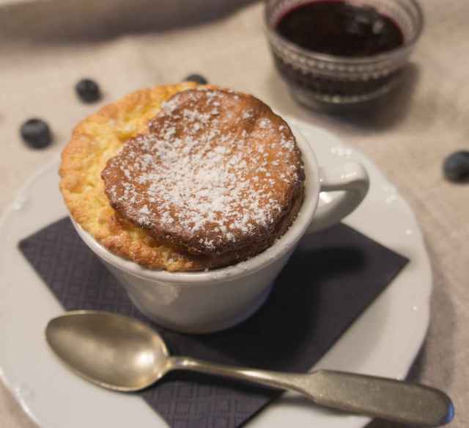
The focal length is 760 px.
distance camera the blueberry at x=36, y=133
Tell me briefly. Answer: About 14.4 inches.
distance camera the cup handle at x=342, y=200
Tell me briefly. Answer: About 10.7 inches.
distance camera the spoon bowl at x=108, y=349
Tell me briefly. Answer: About 10.3 inches.
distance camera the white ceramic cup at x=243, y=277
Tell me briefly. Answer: About 9.3 inches.
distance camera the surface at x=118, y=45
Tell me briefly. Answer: About 17.1 inches.
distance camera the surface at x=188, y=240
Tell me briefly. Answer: About 9.0 inches.
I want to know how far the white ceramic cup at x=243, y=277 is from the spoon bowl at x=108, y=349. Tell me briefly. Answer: Somewhere around 2.3 inches.
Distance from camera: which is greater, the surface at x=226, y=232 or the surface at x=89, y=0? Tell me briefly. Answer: The surface at x=89, y=0, by depth.
